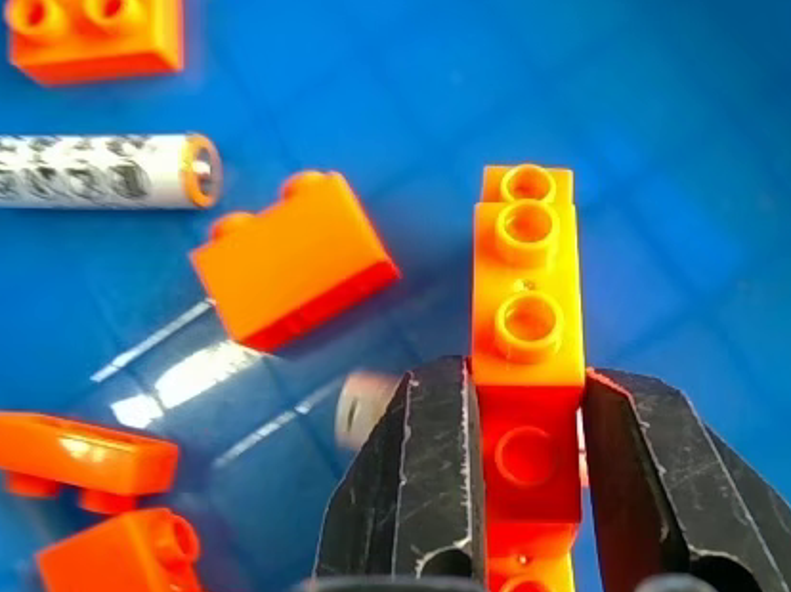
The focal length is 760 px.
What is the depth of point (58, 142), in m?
0.14
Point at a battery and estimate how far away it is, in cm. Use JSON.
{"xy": [6, 170], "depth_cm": 13.8}
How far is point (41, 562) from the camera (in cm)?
12.7
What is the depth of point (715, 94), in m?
0.14
